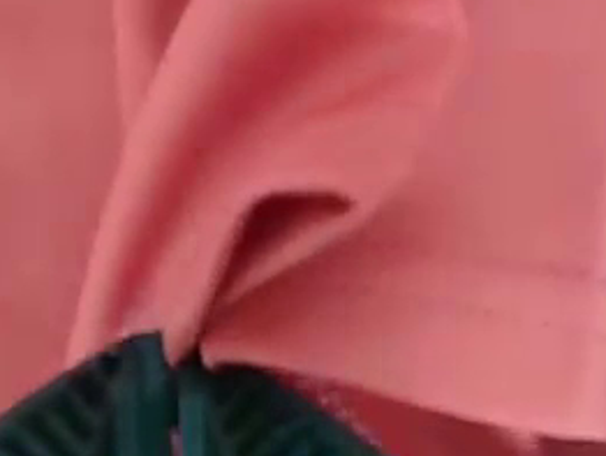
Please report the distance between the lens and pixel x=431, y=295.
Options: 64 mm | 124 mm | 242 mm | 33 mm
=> 124 mm
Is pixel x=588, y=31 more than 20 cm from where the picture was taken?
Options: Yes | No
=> No
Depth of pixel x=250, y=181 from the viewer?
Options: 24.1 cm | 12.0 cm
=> 12.0 cm
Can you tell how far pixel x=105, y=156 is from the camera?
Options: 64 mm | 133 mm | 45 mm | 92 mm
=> 133 mm
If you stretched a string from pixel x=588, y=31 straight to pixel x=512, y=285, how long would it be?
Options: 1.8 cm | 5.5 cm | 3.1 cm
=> 3.1 cm
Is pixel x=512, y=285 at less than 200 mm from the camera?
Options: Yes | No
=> Yes
